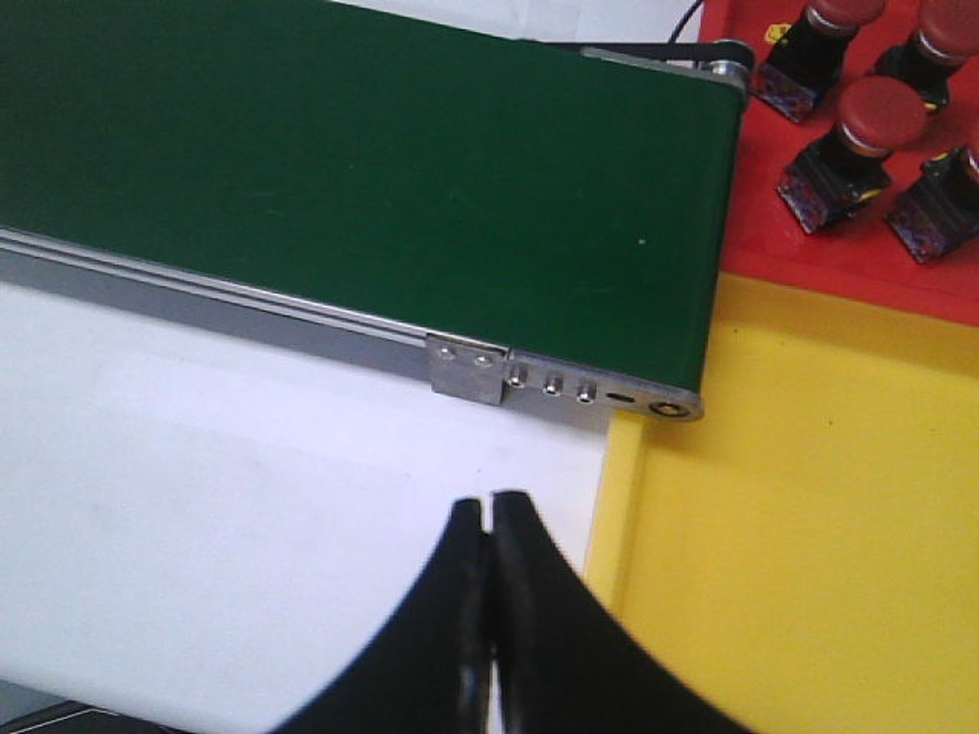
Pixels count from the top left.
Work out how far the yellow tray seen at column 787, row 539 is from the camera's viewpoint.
33.9 cm
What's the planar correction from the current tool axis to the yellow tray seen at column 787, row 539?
13.1 cm to the right / 12.8 cm down
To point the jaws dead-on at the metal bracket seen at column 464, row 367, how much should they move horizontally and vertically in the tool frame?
1.3 cm to the left / 4.8 cm down
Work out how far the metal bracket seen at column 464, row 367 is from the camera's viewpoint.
31.9 cm
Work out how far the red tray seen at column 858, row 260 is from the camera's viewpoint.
39.0 cm
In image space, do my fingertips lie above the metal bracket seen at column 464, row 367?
nope
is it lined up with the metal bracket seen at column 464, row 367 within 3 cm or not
nope
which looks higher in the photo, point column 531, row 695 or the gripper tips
the gripper tips
